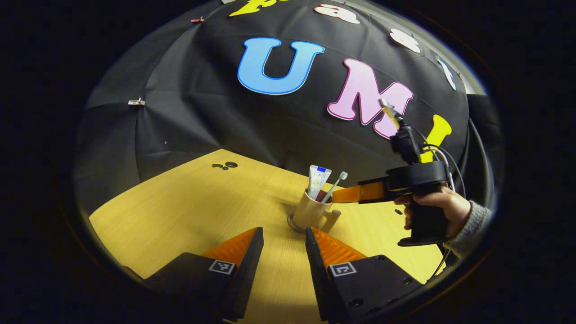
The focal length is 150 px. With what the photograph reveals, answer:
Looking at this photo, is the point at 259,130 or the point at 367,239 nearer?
the point at 367,239

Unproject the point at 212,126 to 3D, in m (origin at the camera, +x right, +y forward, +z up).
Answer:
(-0.345, 0.579, 0.202)

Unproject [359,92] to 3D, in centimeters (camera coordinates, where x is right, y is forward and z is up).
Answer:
(27.6, 43.4, 31.3)

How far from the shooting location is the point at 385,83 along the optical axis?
0.392m

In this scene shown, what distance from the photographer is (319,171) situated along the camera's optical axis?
307mm

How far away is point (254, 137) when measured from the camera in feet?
2.051

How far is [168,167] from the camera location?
1.793 ft

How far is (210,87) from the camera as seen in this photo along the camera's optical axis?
1.560 ft

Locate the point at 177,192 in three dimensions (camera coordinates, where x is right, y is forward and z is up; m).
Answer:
(-0.293, 0.295, -0.085)

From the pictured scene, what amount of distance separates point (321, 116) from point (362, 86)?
0.741 feet

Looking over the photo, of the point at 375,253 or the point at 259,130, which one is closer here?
the point at 375,253

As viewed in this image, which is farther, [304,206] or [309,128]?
[309,128]

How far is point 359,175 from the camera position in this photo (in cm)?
60.8

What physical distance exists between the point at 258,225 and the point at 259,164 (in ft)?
1.315

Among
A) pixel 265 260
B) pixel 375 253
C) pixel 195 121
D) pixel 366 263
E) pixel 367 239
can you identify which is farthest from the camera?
pixel 195 121

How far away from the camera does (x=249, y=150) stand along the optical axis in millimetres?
669

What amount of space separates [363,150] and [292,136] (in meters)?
0.310

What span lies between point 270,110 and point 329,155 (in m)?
0.323

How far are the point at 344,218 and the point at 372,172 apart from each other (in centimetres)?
31.2

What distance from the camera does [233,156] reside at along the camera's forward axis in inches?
25.76

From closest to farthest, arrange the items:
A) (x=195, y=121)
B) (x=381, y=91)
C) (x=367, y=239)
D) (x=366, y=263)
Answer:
1. (x=366, y=263)
2. (x=367, y=239)
3. (x=381, y=91)
4. (x=195, y=121)

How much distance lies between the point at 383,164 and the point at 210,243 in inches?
27.80

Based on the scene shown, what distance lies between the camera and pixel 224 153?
0.649 meters
